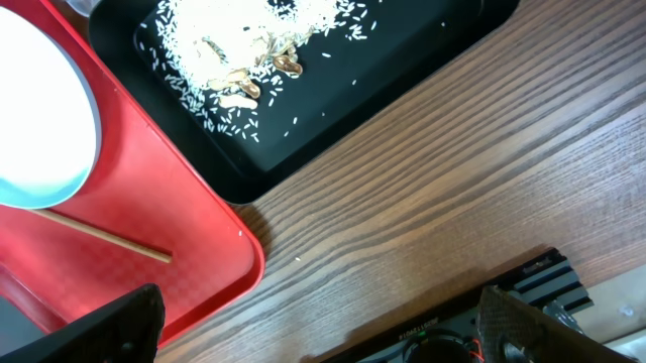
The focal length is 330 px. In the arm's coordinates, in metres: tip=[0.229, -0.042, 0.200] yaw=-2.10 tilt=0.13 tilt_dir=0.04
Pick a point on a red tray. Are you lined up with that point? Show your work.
Red tray: pixel (144, 198)
Where the gripper would land: (338, 146)
Gap right in the image ≈ -0.195 m
Gap up in the image ≈ -0.057 m
Image right, in the arm's axes = (cos(yaw), sin(yaw)) = (cos(-2.10), sin(-2.10)) = (-0.505, -0.863)
Image up, in the arm's axes = (-sin(yaw), cos(yaw)) = (0.863, -0.505)
Move = gap right × image right + gap up × image up = -0.195 × (-0.505, -0.863) + (-0.057) × (0.863, -0.505) = (0.049, 0.197) m
New position = tip + move = (0.229, -0.042) + (0.049, 0.197) = (0.278, 0.155) m
Length of the move = √(0.049² + 0.197²) = 0.203 m
Lined up (within 0.02 m)? 0.203 ≥ 0.02, so no
